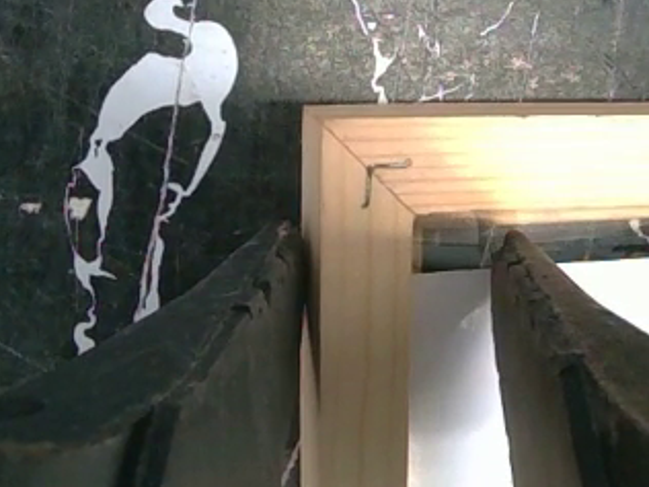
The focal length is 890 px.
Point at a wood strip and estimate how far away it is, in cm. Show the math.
Location: (360, 235)
Edges: (320, 371), (408, 372)
Apparent size = √((408 − 320)² + (372 − 371)²) = 88 px
Real size ≈ 1.4 cm
Distance = focal length × real size / apparent size = 890 × 1.4 / 88 = 14.2 cm
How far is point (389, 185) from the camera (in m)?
0.133
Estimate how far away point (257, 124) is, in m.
0.147
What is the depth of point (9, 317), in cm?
14.2
